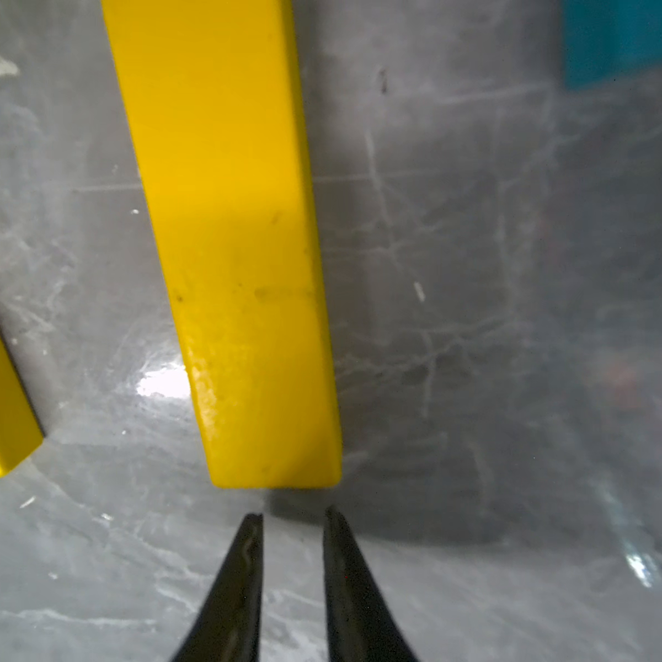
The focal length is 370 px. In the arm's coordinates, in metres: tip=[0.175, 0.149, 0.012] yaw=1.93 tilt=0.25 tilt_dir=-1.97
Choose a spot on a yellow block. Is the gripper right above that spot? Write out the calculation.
Yellow block: pixel (205, 56)
Going straight down, the gripper lands at: (286, 511)
Gap right in the image ≈ -0.012 m
Gap up in the image ≈ 0.096 m
Image right, in the arm's axes = (cos(yaw), sin(yaw)) = (cos(1.93), sin(1.93)) = (-0.352, 0.936)
Image up, in the arm's axes = (-sin(yaw), cos(yaw)) = (-0.936, -0.352)
Move = gap right × image right + gap up × image up = -0.012 × (-0.352, 0.936) + 0.096 × (-0.936, -0.352) = (-0.086, -0.045) m
Goal = tip + move = (0.175, 0.149) + (-0.086, -0.045) = (0.089, 0.104) m
Length of the move = √((-0.086)² + (-0.045)²) = 0.097 m
Lined up (within 0.02 m)? 0.097 ≥ 0.02, so no
